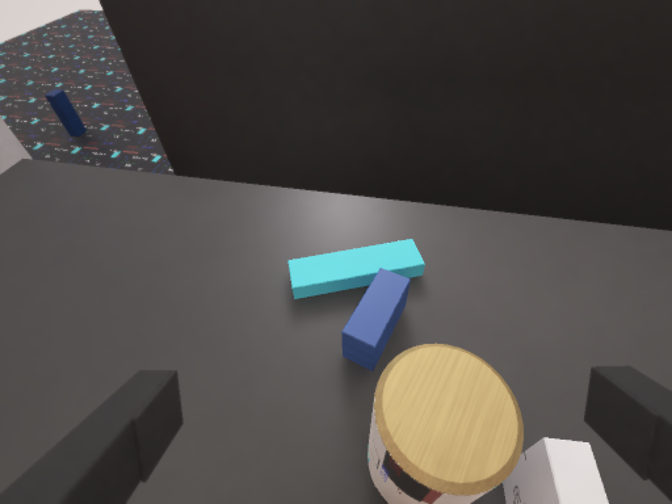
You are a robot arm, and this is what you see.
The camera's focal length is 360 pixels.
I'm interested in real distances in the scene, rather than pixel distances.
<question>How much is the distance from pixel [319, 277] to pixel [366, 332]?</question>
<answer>about 90 mm</answer>
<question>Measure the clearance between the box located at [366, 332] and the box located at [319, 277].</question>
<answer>about 13 mm</answer>
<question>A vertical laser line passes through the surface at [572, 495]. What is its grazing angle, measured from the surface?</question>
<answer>about 90 degrees</answer>
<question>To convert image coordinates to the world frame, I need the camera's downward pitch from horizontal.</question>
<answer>about 48 degrees</answer>
